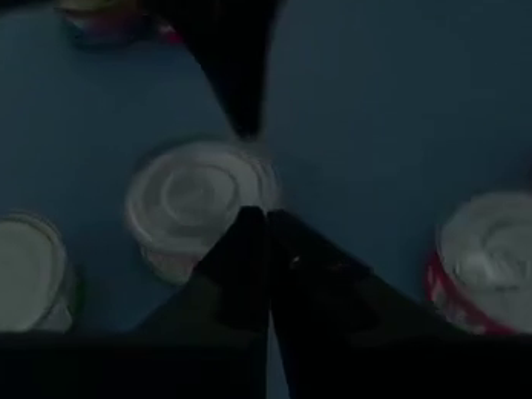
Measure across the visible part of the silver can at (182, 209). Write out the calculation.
Physical size ≈ 7.8 cm
Opposite edges: (139, 245), (253, 152)
Size in the image = √((253 − 139)² + (245 − 152)²) = 147 px
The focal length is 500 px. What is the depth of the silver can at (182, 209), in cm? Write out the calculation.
Depth = focal length × physical size / size in the image = 500 × 7.8 / 147 = 26.5 cm
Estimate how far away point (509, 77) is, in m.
0.360
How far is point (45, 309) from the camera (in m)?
0.221
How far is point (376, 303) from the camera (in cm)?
6.5
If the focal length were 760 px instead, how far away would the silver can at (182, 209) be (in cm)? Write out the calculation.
Depth = focal length × physical size / size in the image = 760 × 7.8 / 147 = 40.3 cm
